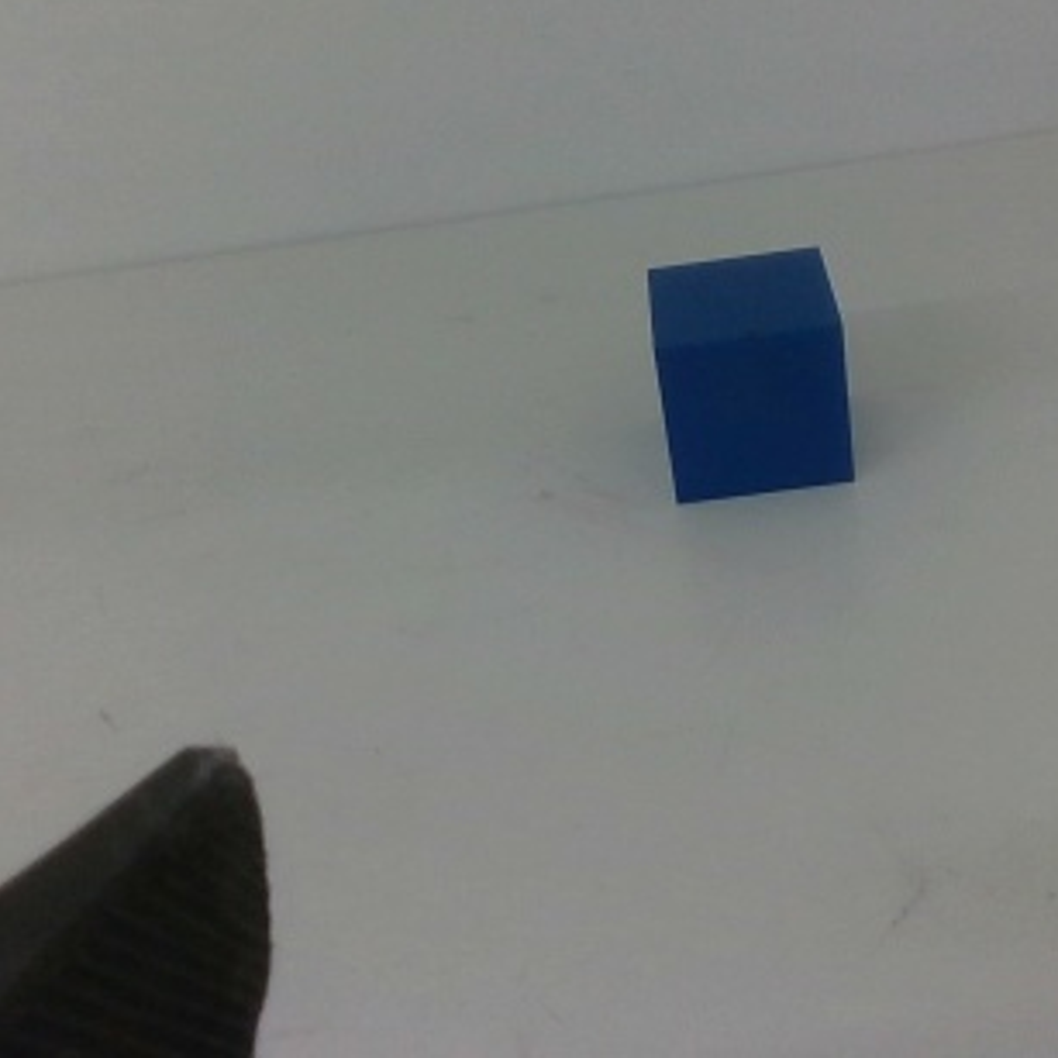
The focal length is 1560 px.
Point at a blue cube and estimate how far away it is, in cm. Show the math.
Location: (749, 339)
Edges: (737, 260), (768, 489)
Size in the image = √((768 − 737)² + (489 − 260)²) = 231 px
True size ≈ 6.6 cm
Depth = focal length × true size / size in the image = 1560 × 6.6 / 231 = 44.6 cm
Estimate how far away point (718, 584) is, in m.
0.405
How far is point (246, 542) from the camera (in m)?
0.448
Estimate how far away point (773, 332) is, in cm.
40.7
